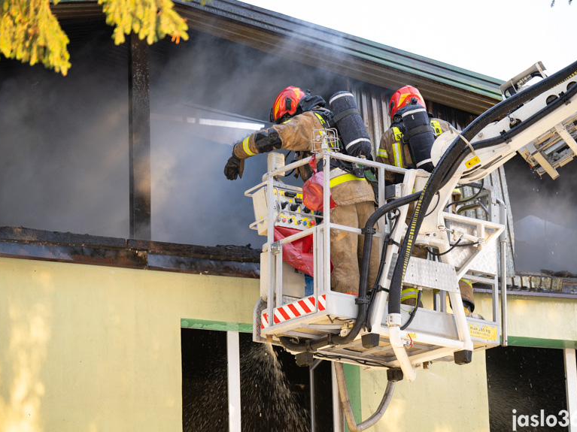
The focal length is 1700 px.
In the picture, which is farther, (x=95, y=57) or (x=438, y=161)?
(x=95, y=57)

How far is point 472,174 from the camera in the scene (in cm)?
1297

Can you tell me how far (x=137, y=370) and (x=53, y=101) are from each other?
7602 millimetres

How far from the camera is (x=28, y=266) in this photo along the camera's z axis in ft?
47.4

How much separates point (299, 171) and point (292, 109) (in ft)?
2.07

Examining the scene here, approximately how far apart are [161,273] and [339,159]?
9.56 ft

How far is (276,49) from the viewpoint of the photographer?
62.0ft

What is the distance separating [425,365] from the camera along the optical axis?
1428 centimetres

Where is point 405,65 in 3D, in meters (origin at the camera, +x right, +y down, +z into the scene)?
(1.35, -1.73, 19.51)

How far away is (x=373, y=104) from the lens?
65.1 ft

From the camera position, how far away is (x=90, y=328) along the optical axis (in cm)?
1470

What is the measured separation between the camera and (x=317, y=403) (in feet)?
58.2

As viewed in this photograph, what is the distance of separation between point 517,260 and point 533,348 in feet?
14.0

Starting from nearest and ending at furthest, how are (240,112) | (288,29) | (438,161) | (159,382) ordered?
(438,161), (159,382), (288,29), (240,112)

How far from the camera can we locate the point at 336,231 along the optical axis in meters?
13.2

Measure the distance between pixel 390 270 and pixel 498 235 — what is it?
160 centimetres

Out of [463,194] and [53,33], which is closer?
[53,33]

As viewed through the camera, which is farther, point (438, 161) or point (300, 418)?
point (300, 418)

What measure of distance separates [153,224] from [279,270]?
1010 cm

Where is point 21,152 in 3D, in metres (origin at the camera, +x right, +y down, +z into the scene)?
(-3.38, -0.80, 21.57)

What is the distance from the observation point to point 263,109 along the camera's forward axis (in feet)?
72.1

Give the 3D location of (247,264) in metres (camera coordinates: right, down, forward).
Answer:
(-0.40, 0.48, 16.82)

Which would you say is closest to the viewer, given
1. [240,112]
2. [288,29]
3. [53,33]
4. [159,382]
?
[53,33]
